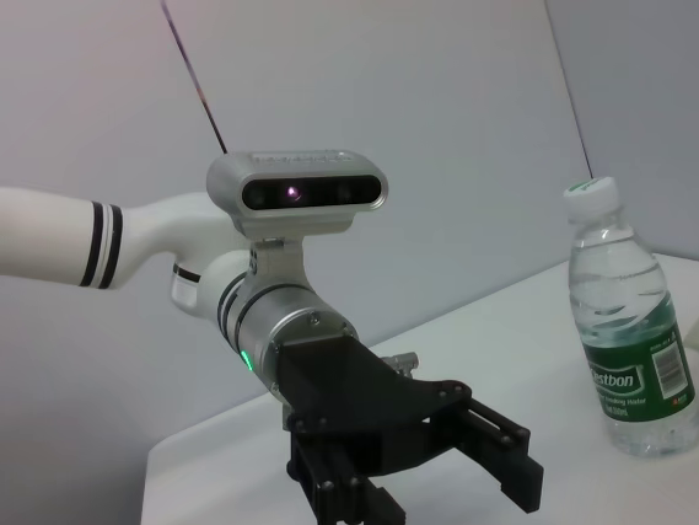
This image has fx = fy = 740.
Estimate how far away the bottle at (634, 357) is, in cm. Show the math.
Real size: about 18.0 cm
Endpoints: (591, 181), (659, 456)
Size in pixels = sqrt((659 - 591)^2 + (456 - 181)^2) = 283 px
Depth = focal length * real size / size in pixels = 740 * 18.0 / 283 = 47.1 cm
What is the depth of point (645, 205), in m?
0.840
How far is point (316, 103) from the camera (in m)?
0.807
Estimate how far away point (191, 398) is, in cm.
83.2
